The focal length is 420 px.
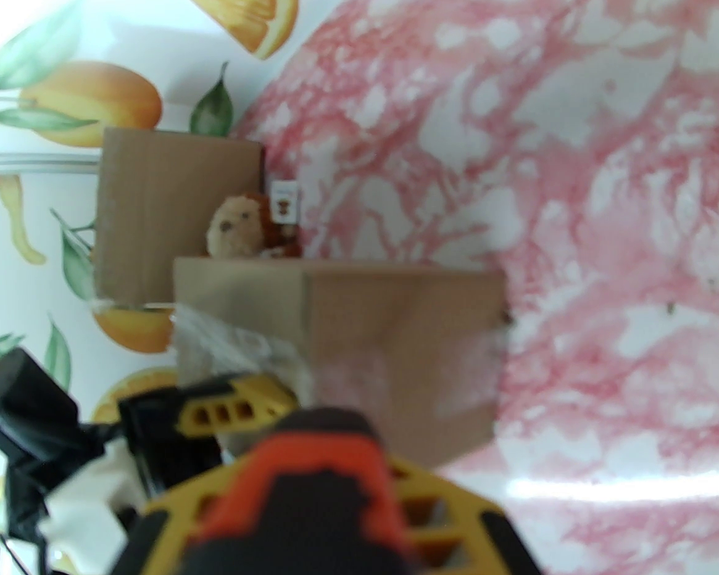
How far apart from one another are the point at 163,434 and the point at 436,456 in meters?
0.164

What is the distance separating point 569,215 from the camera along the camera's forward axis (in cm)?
23.3

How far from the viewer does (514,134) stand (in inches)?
10.25

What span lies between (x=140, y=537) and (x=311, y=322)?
13.5 centimetres

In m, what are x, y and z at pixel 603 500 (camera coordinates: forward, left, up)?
(0.204, -0.166, -0.143)

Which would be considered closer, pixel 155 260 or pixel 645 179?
pixel 645 179

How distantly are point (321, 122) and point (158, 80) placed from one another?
0.305 m

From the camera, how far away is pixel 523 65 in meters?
0.244

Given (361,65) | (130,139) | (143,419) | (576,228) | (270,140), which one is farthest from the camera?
(270,140)

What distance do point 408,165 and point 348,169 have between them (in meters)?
0.087

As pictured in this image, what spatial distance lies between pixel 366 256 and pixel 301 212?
133 mm

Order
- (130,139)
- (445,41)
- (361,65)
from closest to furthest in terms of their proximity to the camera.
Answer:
(445,41) → (361,65) → (130,139)

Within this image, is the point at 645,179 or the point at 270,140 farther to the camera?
the point at 270,140

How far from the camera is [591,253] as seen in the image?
0.732ft

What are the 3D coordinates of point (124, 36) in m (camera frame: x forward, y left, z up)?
(0.398, 0.308, 0.335)

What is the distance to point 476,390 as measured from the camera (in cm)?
26.1

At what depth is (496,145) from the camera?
0.896ft

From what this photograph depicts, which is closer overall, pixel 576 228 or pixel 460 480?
pixel 576 228

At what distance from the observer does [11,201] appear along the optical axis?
0.575 metres

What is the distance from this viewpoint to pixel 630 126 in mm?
191

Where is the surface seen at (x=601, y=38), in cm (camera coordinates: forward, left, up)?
(19.1, -16.5, 16.0)

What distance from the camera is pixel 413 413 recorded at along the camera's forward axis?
0.225 metres

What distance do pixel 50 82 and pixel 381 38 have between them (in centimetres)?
50.2
